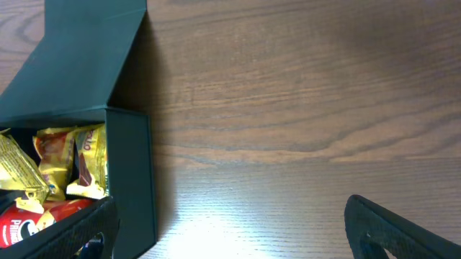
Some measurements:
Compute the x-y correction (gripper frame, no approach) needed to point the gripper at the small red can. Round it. About 26 centimetres to the left and 16 centimetres down.
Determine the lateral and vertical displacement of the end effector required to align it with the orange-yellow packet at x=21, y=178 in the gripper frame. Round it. To center the orange-yellow packet at x=21, y=178 on the tool axis, the gripper moves 22 centimetres to the left and 8 centimetres down.
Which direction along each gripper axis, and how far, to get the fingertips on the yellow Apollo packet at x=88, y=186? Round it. The hand-frame displacement from the fingertips to the yellow Apollo packet at x=88, y=186 is 19 centimetres to the left, 13 centimetres down and 17 centimetres forward.
